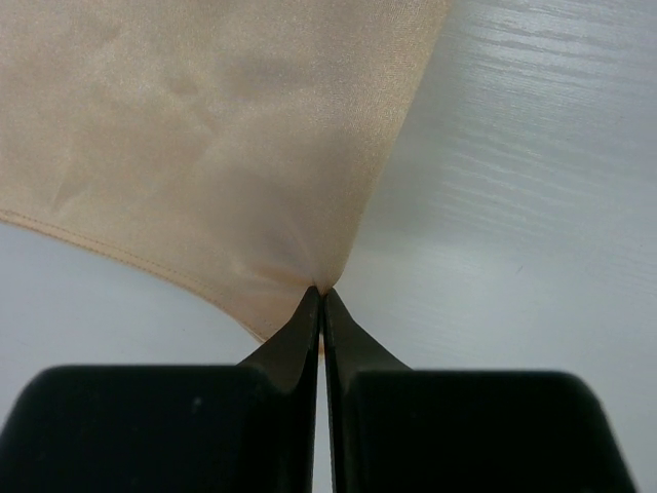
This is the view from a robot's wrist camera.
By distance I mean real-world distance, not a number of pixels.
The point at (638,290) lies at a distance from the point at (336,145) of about 133 mm.
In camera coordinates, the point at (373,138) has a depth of 151 mm.
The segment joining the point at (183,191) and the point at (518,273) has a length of 146 mm.
